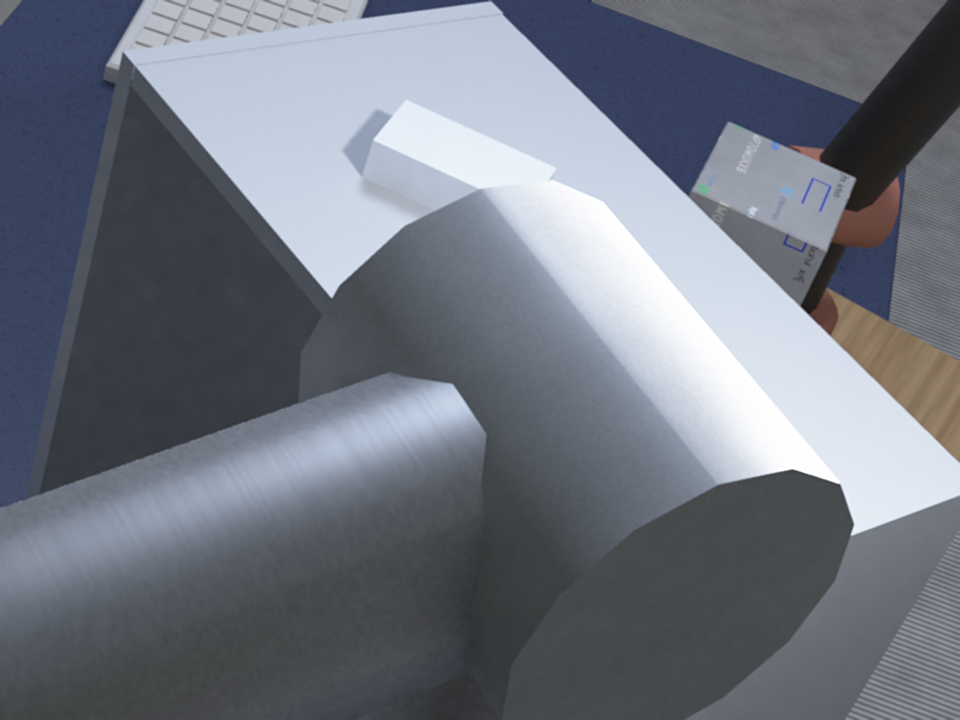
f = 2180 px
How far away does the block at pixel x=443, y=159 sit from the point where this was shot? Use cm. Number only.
83.9

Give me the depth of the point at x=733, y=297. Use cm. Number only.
85.7

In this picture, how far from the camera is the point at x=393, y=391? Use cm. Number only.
36.1

